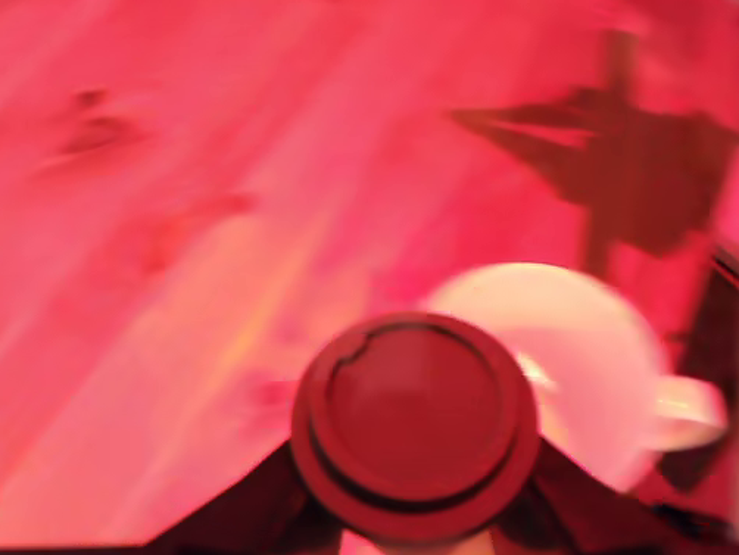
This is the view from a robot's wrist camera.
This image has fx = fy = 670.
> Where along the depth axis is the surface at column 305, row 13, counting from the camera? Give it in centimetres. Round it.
Approx. 41 centimetres.
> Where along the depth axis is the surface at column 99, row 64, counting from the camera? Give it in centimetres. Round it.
Approx. 38 centimetres.
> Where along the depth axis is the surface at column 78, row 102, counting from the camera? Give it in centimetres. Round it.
Approx. 37 centimetres.
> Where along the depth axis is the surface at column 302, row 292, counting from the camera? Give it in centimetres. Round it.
Approx. 32 centimetres.
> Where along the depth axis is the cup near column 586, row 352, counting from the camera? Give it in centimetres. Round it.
Approx. 25 centimetres.
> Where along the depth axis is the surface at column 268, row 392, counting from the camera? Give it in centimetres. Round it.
Approx. 29 centimetres.
